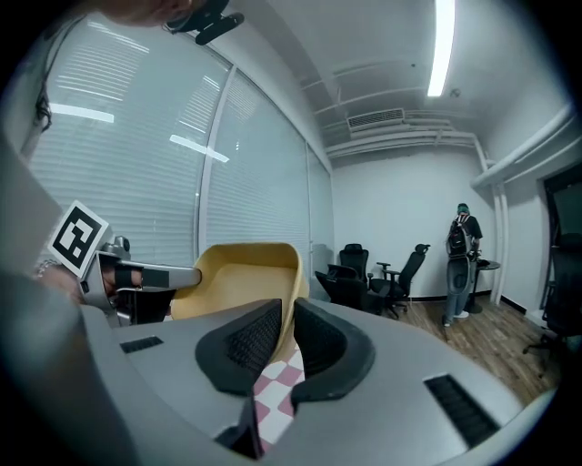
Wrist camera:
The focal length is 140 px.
the container at pixel (x=244, y=277) camera depth	0.16 metres
measured depth of point (x=330, y=179)	2.39 metres
measured depth of point (x=290, y=236)	1.08 metres
front-most of point (x=347, y=261), point (x=300, y=179)	Point (x=300, y=179)
viewer distance to point (x=327, y=138)	2.32 metres
more distant of point (x=392, y=157) / point (x=187, y=168)	Point (x=392, y=157)
Euclidean distance point (x=300, y=179) to the container at pixel (x=244, y=277)	1.26 metres
true distance point (x=347, y=261) to point (x=290, y=236)	1.61 metres
